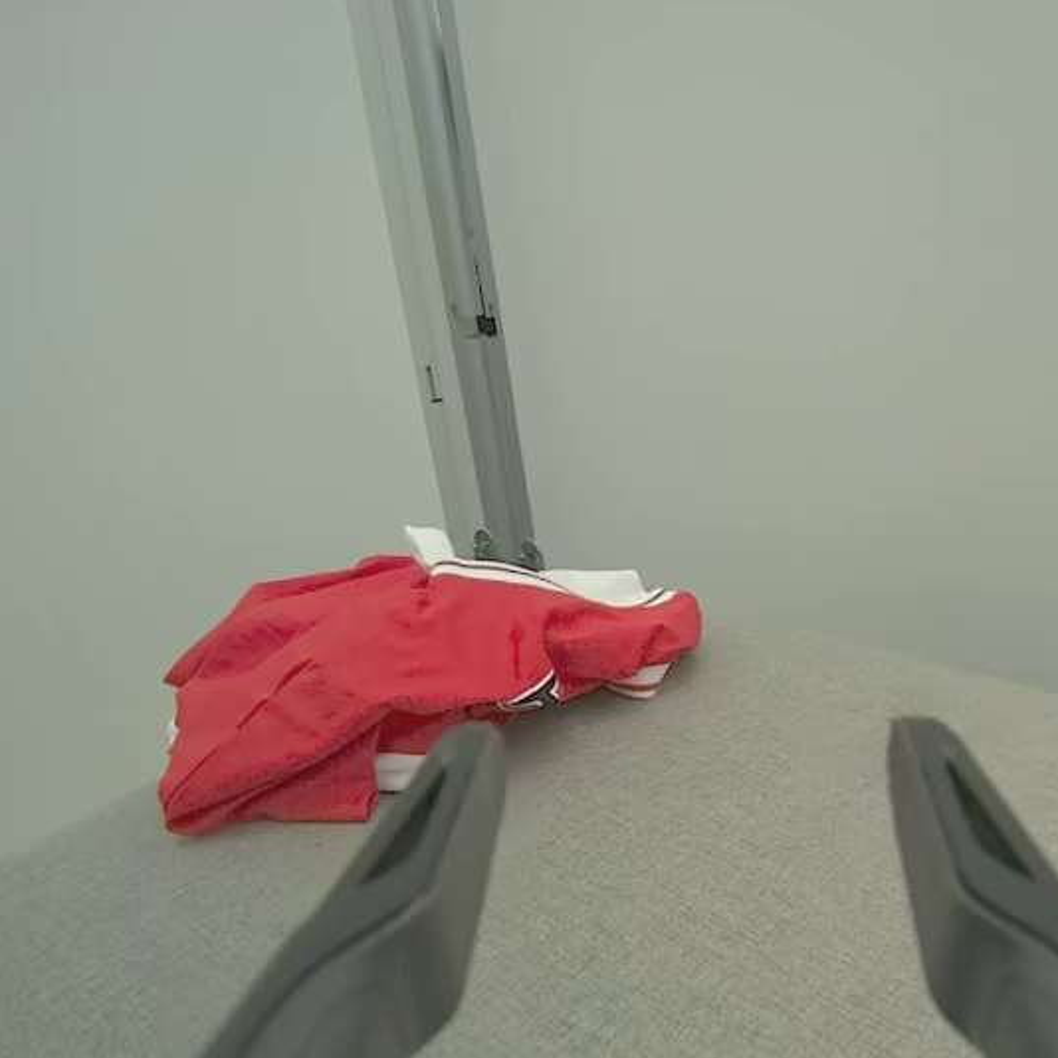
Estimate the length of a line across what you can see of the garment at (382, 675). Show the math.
Actual size ≈ 25.7 cm
Endpoints: (171, 752), (641, 583)
Size in pixels = √((641 − 171)² + (752 − 583)²) = 499 px
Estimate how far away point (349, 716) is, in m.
0.42
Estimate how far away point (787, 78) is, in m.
0.75
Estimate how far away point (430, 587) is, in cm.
47.4
